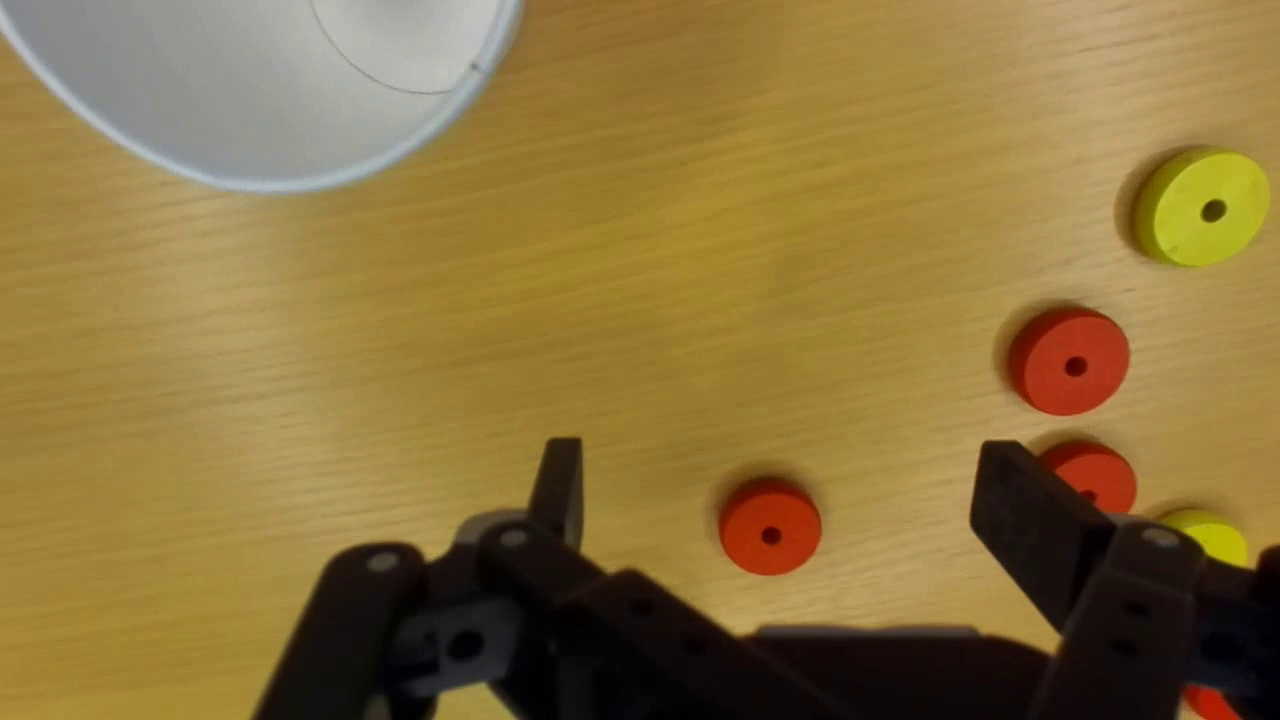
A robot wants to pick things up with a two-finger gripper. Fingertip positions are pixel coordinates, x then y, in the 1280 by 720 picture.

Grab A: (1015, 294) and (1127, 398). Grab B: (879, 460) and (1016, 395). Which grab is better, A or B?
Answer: A

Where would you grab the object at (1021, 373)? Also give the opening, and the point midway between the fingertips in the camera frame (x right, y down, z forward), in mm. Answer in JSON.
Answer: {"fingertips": [[1004, 424], [1121, 285]], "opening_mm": 59, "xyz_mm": [143, -2, 253]}

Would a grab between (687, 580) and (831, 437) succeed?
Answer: Yes

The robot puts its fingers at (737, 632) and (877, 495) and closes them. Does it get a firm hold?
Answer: No

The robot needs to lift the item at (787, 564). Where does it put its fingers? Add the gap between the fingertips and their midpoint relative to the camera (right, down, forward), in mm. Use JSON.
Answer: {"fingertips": [[692, 542], [842, 498]], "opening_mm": 58, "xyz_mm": [45, 59, 273]}

